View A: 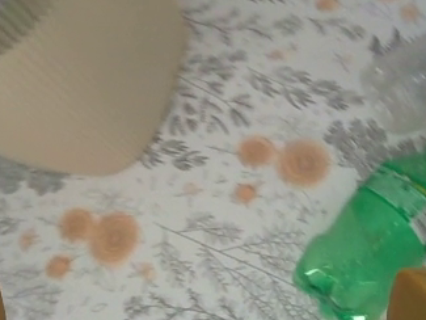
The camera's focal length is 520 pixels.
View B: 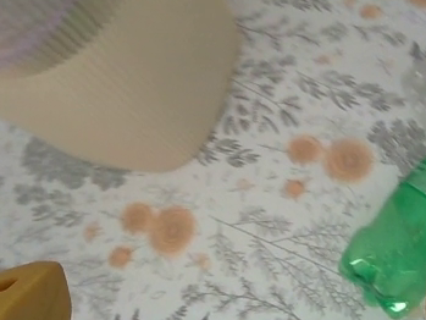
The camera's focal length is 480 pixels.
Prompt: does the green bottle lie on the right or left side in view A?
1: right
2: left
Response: 1

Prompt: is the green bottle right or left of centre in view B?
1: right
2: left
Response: 1

